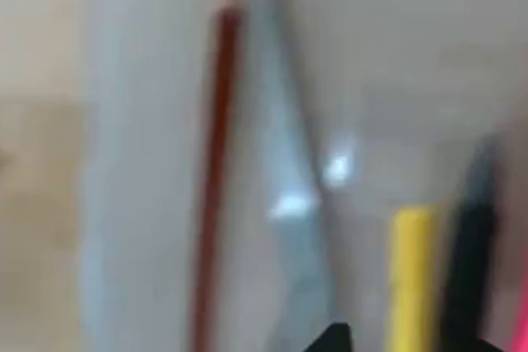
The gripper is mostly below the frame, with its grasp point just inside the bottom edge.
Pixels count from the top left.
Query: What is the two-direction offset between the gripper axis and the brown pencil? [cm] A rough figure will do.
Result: For the TCP to aim directly at the brown pencil, the required in-plane correction is 4 centimetres to the left and 7 centimetres up.
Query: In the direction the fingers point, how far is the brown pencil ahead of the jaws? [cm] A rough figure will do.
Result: Counting only the direction the gripper points, the brown pencil is ahead of the jaw tips by 5 centimetres.
